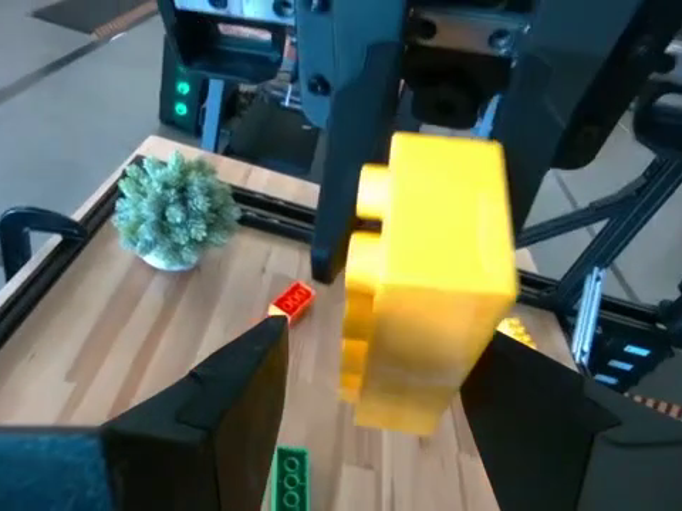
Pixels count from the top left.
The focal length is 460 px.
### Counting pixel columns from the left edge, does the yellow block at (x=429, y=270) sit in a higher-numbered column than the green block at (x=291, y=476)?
Yes

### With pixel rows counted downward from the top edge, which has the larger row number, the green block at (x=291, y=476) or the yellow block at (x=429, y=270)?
The green block

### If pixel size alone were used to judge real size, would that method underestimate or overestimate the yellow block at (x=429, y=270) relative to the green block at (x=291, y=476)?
Overestimate

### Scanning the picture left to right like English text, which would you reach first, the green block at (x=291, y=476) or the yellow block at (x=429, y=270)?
The green block

